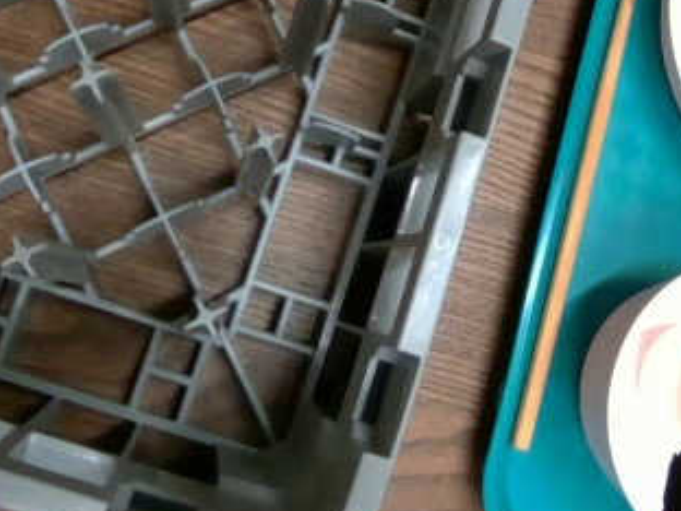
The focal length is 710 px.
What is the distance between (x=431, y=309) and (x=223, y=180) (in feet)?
0.41

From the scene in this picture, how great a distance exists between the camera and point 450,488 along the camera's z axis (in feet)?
0.99

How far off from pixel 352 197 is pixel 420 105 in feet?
0.15

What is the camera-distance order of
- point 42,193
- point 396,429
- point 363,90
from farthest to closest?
point 363,90 > point 42,193 > point 396,429

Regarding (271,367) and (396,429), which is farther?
(271,367)

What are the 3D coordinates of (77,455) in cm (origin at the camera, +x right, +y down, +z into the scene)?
(-7.9, 6.0, 21.4)

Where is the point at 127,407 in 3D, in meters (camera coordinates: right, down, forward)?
(-0.081, 0.057, 0.270)

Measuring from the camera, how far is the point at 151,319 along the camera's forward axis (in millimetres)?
271

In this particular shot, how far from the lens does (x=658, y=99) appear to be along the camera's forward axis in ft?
1.06

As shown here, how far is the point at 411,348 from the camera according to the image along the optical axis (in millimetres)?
198

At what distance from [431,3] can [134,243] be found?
0.16 meters

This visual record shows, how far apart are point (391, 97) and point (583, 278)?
0.12m

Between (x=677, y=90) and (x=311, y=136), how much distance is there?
0.540ft

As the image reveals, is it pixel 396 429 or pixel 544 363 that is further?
pixel 544 363

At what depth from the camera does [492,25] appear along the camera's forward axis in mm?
205

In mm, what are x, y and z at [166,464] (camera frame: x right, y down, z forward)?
(-66, 79, 272)

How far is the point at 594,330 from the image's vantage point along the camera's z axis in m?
0.31

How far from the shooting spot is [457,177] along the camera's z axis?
0.663 feet

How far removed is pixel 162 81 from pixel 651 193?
0.22 m

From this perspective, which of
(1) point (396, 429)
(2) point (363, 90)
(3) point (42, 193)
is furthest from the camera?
(2) point (363, 90)

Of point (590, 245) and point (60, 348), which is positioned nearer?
point (60, 348)

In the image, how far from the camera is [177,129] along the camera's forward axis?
11.30 inches

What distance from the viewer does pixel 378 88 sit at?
301 mm
